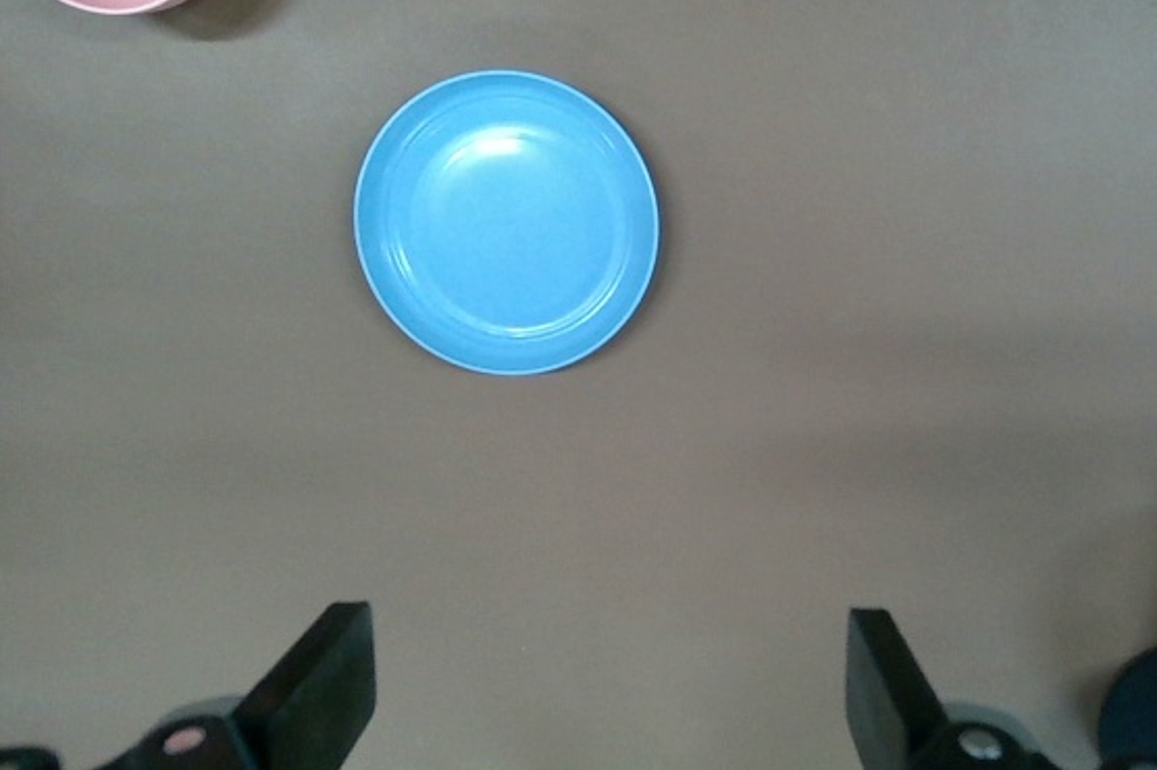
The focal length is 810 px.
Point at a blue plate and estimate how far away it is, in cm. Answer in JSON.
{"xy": [506, 200], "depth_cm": 54.0}
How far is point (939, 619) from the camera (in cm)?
61.9
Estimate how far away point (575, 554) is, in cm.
60.3
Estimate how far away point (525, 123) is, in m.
0.53
